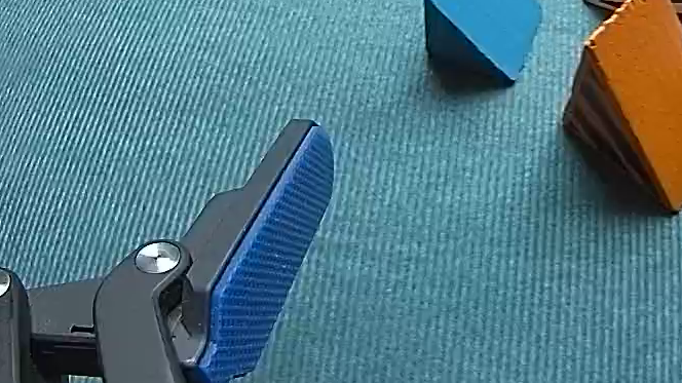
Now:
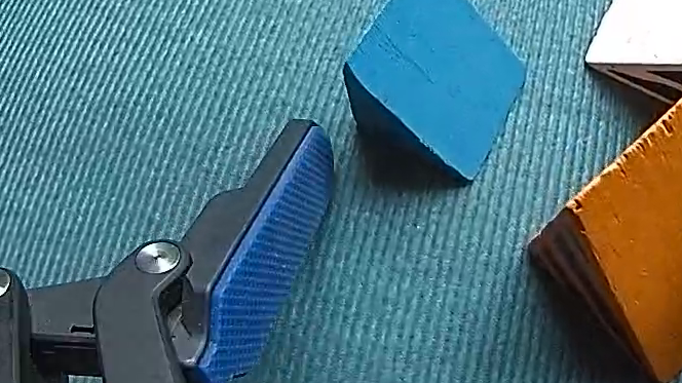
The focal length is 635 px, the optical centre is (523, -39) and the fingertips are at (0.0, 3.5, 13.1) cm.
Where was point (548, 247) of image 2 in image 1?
[576, 104]
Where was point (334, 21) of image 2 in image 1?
out of view
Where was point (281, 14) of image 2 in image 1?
out of view
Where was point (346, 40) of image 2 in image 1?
[411, 0]
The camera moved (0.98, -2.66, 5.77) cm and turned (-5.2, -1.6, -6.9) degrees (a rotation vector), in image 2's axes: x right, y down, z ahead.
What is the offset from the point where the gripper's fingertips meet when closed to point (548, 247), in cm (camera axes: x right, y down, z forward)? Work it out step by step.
In image 1: (576, 104)
Lens distortion: too large to triangulate
Depth by eye ~ 10.4 cm
Right of the camera ~ 0.4 cm
Down from the camera ~ 5.0 cm
Offset = (right, down, depth) - fingertips = (0.4, 5.0, 10.4) - (0.0, 3.5, 13.1) = (0.4, 1.5, -2.7) cm
Between the fingers? maybe
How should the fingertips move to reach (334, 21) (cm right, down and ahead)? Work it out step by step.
In image 1: out of view, so can't triangulate
Depth by eye ~ 13.9 cm
Right of the camera ~ -4.3 cm
Down from the camera ~ 1.3 cm
Offset = (right, down, depth) - fingertips = (-4.3, 1.3, 13.9) - (0.0, 3.5, 13.1) = (-4.3, -2.2, 0.8) cm
Between the fingers? maybe
